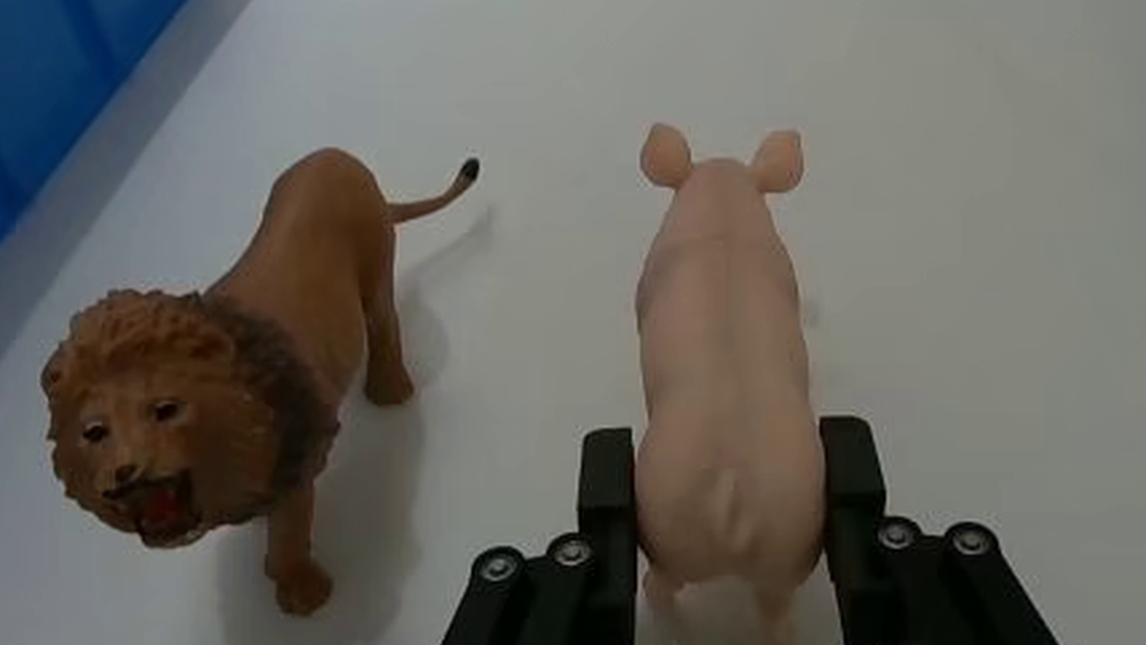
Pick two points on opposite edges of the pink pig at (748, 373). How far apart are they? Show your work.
Actual size ~ 2.7 cm
Edges: (642, 375), (810, 373)
Size in the image = sqrt((810 - 642)**2 + (375 - 373)**2) = 168 px
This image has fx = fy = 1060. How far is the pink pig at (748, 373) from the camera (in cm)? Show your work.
Distance from the camera = focal length * actual size / size in the image = 1060 * 2.7 / 168 = 17.0 cm
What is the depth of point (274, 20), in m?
0.306
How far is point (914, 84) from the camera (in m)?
0.302
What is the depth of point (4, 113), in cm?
23.2
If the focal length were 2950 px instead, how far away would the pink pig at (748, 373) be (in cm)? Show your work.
Distance from the camera = focal length * actual size / size in the image = 2950 * 2.7 / 168 = 47.4 cm
